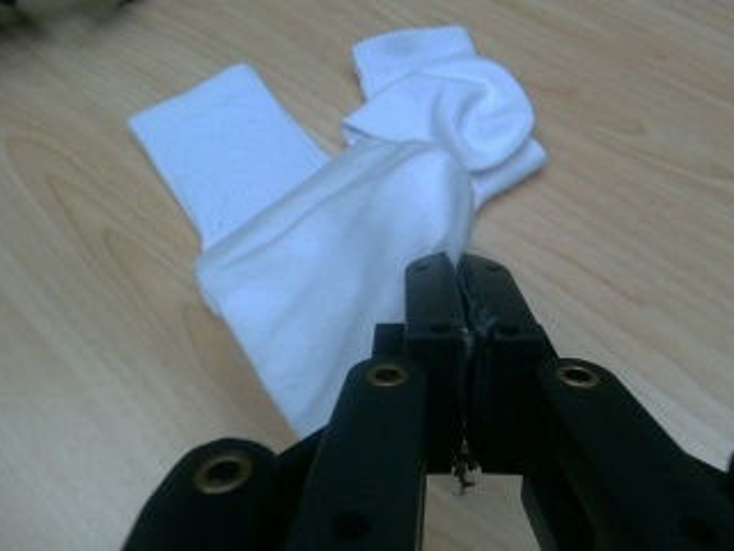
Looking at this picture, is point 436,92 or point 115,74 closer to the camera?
point 436,92

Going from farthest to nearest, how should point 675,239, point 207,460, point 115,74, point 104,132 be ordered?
point 115,74 → point 104,132 → point 675,239 → point 207,460

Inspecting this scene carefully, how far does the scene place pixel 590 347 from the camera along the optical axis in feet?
0.648

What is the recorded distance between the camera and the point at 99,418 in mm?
195

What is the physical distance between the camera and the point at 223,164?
252 mm

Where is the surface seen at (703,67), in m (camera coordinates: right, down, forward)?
(0.197, -0.122, 0.276)

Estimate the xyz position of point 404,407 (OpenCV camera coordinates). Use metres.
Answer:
(0.005, 0.017, 0.066)

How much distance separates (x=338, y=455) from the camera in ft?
0.189

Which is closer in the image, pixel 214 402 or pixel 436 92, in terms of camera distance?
pixel 214 402

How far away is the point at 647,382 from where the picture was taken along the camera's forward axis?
18.9cm

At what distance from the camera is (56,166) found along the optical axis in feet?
0.856

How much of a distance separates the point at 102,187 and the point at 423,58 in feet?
0.586

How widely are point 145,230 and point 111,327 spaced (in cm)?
4.9

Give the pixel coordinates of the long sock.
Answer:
[308, 251]

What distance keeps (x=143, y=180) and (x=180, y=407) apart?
120 millimetres

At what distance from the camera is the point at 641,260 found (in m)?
0.216

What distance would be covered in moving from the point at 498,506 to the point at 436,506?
22 mm

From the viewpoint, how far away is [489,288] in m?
0.093
